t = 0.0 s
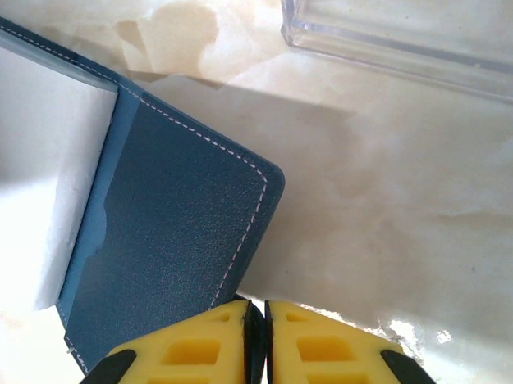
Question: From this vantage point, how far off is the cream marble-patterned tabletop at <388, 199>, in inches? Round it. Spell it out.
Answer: four inches

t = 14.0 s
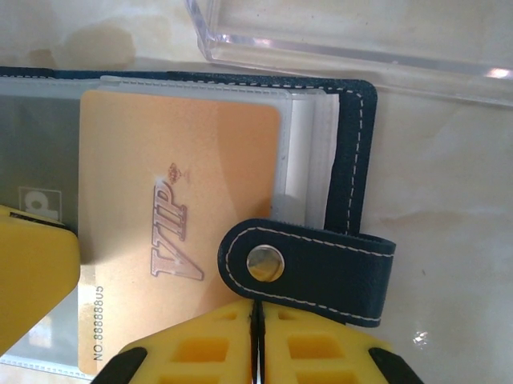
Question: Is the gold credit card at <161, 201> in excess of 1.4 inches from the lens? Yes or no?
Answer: yes

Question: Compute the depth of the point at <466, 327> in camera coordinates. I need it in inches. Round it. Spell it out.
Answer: three inches

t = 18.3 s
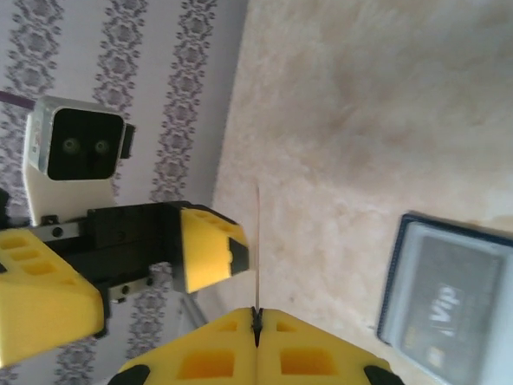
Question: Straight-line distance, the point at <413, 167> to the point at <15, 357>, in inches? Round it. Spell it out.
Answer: eleven inches

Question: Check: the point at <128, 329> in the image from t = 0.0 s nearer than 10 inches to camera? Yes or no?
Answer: yes

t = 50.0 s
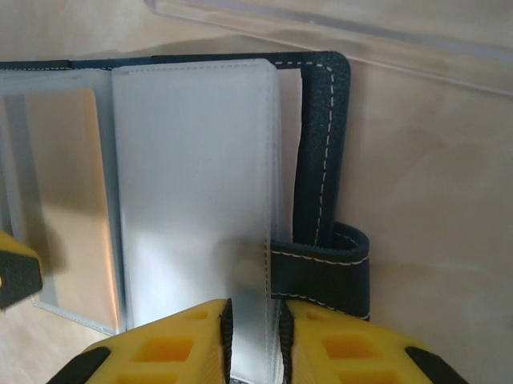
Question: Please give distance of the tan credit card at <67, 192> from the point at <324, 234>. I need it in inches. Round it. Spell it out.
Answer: four inches

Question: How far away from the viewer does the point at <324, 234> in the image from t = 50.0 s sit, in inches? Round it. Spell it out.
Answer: three inches

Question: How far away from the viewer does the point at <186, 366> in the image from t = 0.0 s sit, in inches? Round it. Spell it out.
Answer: two inches

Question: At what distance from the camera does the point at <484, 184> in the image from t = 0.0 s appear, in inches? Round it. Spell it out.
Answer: four inches

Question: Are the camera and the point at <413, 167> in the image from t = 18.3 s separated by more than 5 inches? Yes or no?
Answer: yes

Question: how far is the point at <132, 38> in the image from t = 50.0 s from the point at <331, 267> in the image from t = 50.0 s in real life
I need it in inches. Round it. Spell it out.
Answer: four inches

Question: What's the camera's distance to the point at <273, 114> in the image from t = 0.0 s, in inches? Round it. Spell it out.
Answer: four inches

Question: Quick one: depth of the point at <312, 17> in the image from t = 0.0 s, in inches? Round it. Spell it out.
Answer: four inches

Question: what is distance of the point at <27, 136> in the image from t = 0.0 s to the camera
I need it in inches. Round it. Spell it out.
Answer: four inches

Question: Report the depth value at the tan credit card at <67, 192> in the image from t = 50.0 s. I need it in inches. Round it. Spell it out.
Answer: four inches

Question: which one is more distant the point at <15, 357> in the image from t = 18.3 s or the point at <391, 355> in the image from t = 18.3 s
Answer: the point at <391, 355> in the image from t = 18.3 s

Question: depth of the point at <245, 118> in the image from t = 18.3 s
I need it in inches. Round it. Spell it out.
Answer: twenty-three inches

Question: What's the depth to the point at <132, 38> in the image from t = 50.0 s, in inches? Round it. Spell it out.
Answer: four inches

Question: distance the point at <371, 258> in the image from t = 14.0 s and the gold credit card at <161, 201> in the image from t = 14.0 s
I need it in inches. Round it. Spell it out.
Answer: two inches

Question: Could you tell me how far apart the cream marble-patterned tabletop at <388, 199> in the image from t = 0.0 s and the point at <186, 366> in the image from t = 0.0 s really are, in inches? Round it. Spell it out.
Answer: three inches

